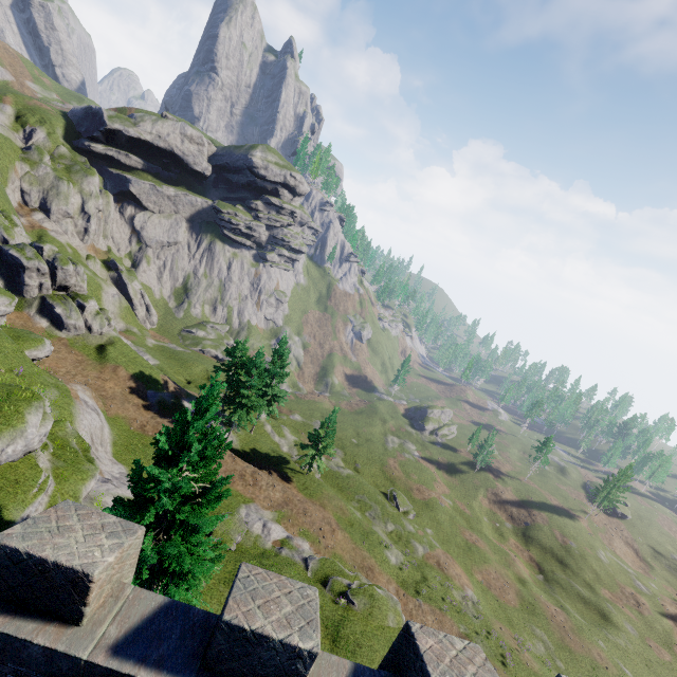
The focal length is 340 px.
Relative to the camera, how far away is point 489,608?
3969 cm

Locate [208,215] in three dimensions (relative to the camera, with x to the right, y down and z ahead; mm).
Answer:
(-29596, -28147, 77312)

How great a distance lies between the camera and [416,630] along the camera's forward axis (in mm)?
5516

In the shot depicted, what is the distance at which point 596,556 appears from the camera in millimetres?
60719

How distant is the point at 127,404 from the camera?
37062mm

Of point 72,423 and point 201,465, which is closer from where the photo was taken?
point 201,465

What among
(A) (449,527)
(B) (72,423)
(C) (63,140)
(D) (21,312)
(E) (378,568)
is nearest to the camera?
(B) (72,423)

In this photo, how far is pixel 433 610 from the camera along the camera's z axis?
33312 mm

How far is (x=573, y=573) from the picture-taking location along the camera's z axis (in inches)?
2197

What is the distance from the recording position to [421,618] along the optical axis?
32.1 metres

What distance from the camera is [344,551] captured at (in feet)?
114

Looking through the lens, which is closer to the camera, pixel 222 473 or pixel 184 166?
pixel 222 473

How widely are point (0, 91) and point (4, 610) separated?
302 feet

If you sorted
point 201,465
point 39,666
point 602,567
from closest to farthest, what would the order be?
1. point 39,666
2. point 201,465
3. point 602,567

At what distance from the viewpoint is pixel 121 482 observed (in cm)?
2672

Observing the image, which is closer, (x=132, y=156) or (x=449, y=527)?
(x=449, y=527)

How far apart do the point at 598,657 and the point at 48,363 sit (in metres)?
70.2

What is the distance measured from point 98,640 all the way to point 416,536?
1882 inches

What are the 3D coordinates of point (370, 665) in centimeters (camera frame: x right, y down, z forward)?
(201, 2040, 2109)

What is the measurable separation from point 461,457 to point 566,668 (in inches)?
1570

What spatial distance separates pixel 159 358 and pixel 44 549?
58.0 metres

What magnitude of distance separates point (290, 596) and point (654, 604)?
81.0m

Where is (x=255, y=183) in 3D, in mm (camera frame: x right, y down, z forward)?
(-19134, -35709, 78000)
